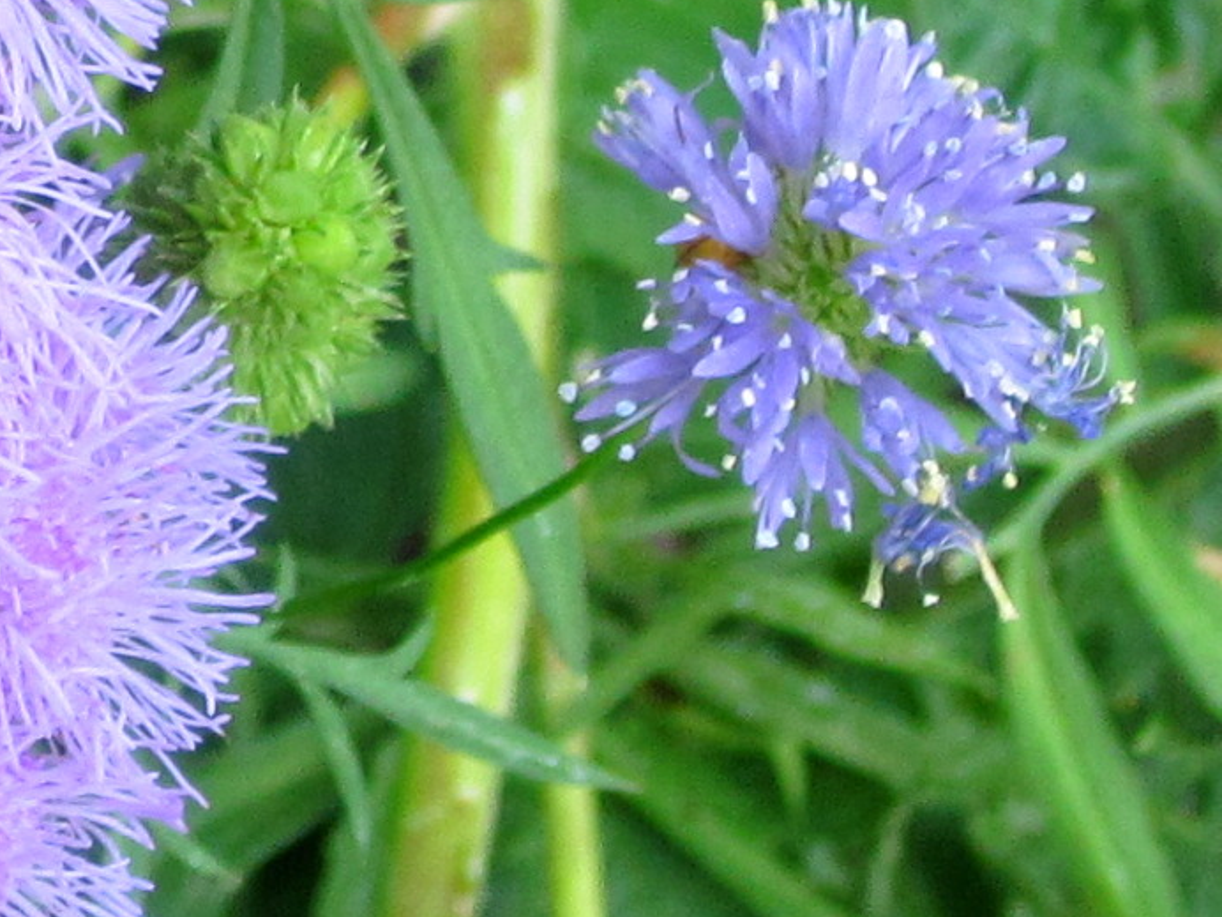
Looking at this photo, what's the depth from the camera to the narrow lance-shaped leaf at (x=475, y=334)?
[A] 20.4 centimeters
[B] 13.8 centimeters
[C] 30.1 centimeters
B
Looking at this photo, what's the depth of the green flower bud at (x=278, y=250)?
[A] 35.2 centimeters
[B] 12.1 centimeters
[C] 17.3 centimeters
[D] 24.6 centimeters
B
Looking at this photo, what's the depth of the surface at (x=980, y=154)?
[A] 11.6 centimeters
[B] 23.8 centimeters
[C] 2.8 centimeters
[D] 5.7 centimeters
A
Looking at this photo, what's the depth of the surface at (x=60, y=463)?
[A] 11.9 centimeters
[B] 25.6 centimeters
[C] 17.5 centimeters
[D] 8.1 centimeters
A
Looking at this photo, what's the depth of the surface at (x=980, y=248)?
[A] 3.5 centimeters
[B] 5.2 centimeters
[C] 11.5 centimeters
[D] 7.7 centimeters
C
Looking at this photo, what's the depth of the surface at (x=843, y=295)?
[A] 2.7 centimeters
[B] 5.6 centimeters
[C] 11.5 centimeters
C
